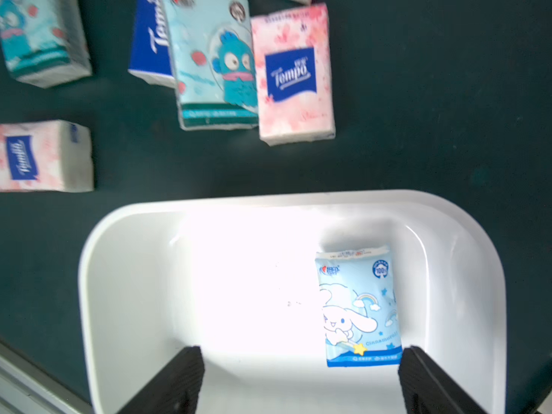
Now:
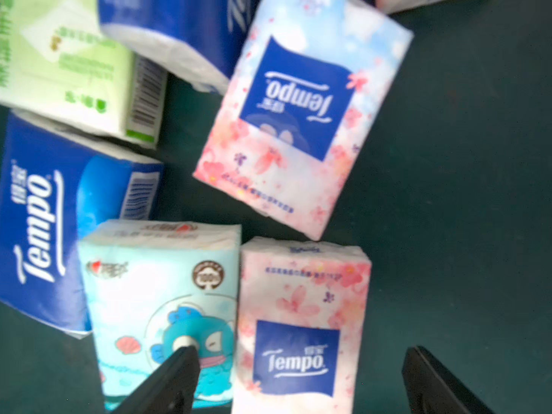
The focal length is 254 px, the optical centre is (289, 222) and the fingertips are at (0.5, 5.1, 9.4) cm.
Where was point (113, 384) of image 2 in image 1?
[190, 91]
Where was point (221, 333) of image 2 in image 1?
[248, 57]
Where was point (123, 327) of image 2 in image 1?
[195, 43]
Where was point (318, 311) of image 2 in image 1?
[299, 37]
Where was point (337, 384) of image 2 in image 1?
[318, 83]
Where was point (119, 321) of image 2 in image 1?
[193, 38]
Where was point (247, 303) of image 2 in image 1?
[258, 45]
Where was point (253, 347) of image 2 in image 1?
[265, 73]
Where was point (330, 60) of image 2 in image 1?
out of view
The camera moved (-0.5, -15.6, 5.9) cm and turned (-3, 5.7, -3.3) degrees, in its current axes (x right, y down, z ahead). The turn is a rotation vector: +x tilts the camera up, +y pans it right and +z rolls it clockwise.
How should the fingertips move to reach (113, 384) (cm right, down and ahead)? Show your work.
Match in image 1: (190, 91)
Lens distortion: small, but non-square pixels can throw off triangulation
Depth by eye ≈ 10.0 cm
Right of the camera ≈ -7.0 cm
Down from the camera ≈ 6.0 cm
From the fingertips = (right, down, depth) − fingertips = (-7.0, 6.0, 10.0) − (0.5, 5.1, 9.4) = (-7.5, 0.9, 0.6) cm
Between the fingers? no
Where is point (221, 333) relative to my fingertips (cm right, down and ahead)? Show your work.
Match in image 1: (248, 57)
Lens distortion: small, but non-square pixels can throw off triangulation
Depth by eye ≈ 9.9 cm
Right of the camera ≈ -2.7 cm
Down from the camera ≈ 4.0 cm
From the fingertips = (right, down, depth) − fingertips = (-2.7, 4.0, 9.9) − (0.5, 5.1, 9.4) = (-3.2, -1.1, 0.5) cm
Between the fingers? maybe
